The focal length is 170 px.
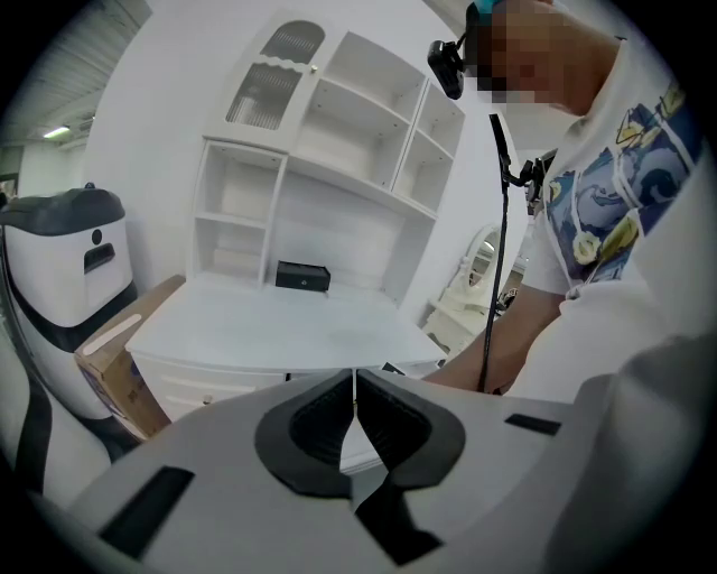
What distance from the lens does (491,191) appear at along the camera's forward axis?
95.6 cm

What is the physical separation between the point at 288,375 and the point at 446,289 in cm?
121.3

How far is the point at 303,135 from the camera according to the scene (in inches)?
21.95

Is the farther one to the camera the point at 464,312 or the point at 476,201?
the point at 464,312

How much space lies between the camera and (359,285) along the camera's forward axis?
0.987 metres

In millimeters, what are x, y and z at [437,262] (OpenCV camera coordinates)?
(534, -157, 1049)

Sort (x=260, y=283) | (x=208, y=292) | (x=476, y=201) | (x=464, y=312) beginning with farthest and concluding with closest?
(x=464, y=312) > (x=476, y=201) > (x=260, y=283) > (x=208, y=292)

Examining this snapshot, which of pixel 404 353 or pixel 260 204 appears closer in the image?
pixel 404 353

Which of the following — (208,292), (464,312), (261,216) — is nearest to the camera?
(208,292)

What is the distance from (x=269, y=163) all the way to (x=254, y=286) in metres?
0.468

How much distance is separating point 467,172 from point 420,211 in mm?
590

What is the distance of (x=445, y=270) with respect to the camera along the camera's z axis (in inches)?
44.24

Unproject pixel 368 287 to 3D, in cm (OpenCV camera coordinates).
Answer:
(6.9, 0.5, 101.6)

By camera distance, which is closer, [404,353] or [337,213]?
[404,353]

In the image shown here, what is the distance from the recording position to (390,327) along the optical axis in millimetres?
654

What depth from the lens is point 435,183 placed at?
0.691 m

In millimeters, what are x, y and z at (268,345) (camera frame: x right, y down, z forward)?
(-214, 144, 371)

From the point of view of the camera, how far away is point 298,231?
0.745m

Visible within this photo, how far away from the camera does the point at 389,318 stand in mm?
730

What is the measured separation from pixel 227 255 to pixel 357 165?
737mm

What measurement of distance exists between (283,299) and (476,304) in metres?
1.573

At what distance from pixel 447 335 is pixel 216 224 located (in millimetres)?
1452

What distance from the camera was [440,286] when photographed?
46.45 inches
